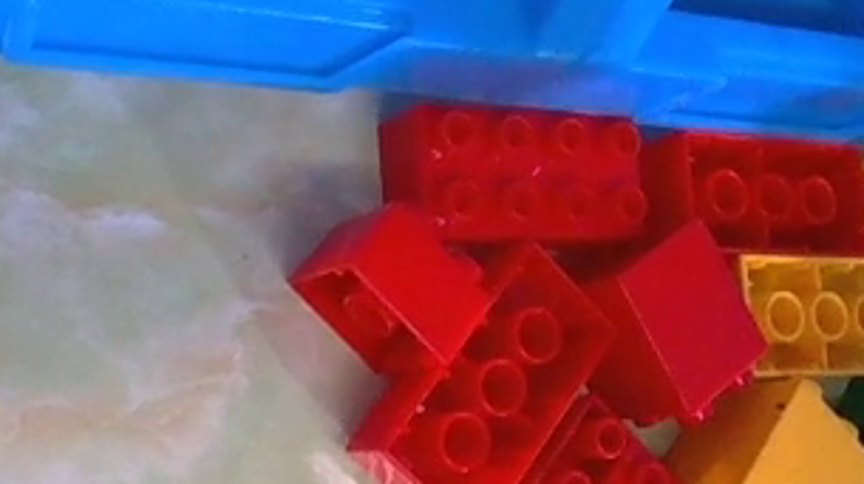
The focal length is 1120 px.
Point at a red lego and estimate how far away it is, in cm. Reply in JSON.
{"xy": [542, 176], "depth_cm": 26.7}
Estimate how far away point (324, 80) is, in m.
0.239
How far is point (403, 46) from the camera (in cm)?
21.8
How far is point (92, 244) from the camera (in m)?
0.242
